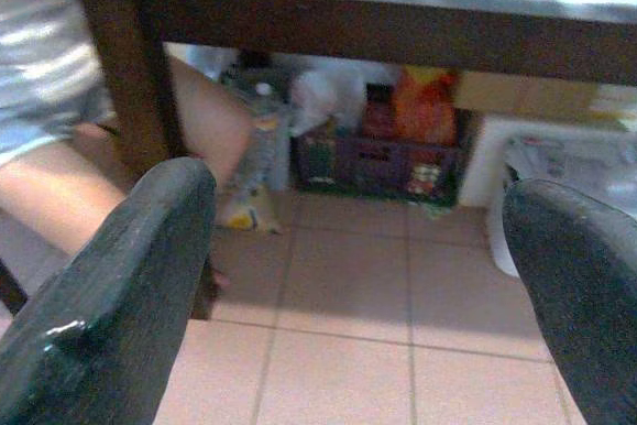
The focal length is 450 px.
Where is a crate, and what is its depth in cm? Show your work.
Position in the image: (352, 165)
Edges: (297, 159), (454, 176)
Apparent span = sqrt((454 - 297)^2 + (176 - 159)^2) = 158 px
Physical span ≈ 41.7 cm
Depth = focal length * physical span / apparent span = 450 * 41.7 / 158 = 118.8 cm
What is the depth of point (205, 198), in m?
0.09
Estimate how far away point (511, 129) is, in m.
1.02
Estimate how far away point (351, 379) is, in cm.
84.6
